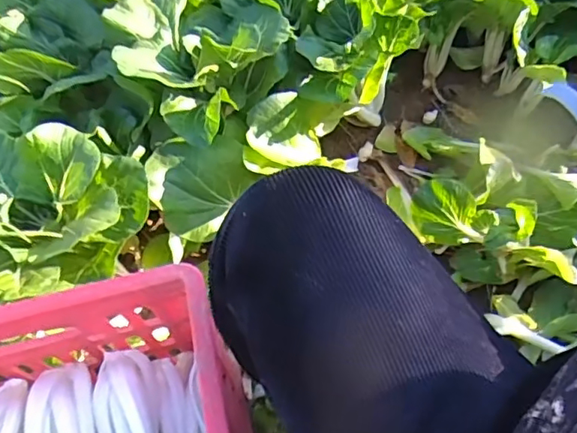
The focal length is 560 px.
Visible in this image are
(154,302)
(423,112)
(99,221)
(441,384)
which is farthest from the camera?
(423,112)

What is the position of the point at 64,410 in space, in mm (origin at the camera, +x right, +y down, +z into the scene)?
(-206, 181, 546)

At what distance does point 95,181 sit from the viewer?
2.324 feet

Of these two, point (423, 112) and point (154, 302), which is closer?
point (154, 302)

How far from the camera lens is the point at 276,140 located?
73.4cm

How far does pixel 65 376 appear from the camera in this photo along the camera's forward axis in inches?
22.53

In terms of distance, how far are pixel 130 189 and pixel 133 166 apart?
0.092 ft

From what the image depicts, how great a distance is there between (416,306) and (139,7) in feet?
2.029

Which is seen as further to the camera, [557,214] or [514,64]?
[514,64]

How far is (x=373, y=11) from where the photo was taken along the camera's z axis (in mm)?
725

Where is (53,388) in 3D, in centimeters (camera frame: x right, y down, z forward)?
(-22.1, 16.4, 56.0)

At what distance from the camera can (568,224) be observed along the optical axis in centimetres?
76.1

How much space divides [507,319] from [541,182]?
8.05 inches

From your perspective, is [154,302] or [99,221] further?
[99,221]

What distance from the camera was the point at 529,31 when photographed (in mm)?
812

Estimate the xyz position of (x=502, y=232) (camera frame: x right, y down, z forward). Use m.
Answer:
(0.259, 0.019, 0.645)

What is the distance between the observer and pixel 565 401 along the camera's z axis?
0.237 meters

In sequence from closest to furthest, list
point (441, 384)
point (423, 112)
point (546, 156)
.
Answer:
point (441, 384)
point (546, 156)
point (423, 112)

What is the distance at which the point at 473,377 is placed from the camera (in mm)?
330

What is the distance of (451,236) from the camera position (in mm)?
729

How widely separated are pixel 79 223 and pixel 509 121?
26.12 inches

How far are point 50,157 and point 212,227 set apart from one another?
8.22 inches

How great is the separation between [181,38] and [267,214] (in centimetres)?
46.5
